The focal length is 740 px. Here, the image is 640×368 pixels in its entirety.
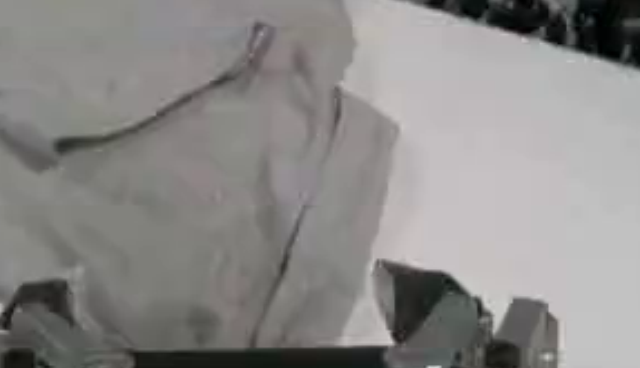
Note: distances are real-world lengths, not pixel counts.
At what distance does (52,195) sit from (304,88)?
17.1cm

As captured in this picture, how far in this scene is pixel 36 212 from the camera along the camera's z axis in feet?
0.946

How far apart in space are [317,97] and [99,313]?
0.200 m

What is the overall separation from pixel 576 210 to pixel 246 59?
7.67 inches

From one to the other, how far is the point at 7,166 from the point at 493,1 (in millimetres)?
818

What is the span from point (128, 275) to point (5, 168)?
3.14 inches

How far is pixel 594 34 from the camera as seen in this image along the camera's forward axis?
1077mm

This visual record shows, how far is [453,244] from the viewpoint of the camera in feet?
1.134

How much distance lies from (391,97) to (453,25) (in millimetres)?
142

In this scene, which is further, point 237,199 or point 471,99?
point 471,99

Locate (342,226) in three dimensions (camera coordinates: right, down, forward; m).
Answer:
(0.008, 0.018, 0.334)

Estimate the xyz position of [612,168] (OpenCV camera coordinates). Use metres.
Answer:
(0.161, -0.010, 0.438)

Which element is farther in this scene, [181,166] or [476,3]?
[476,3]

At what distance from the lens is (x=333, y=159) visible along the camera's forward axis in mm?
372

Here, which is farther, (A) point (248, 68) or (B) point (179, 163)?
(A) point (248, 68)

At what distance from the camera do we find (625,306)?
34.1cm

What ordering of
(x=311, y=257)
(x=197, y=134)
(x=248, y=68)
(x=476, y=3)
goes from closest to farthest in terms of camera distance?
1. (x=311, y=257)
2. (x=197, y=134)
3. (x=248, y=68)
4. (x=476, y=3)

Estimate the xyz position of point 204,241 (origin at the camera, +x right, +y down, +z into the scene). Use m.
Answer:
(-0.048, 0.023, 0.302)

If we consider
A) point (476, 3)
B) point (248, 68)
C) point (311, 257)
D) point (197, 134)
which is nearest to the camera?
point (311, 257)

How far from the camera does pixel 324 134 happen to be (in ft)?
1.276

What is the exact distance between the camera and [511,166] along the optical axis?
0.413 metres

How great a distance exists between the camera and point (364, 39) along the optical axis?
499 millimetres

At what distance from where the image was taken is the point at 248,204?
0.329m
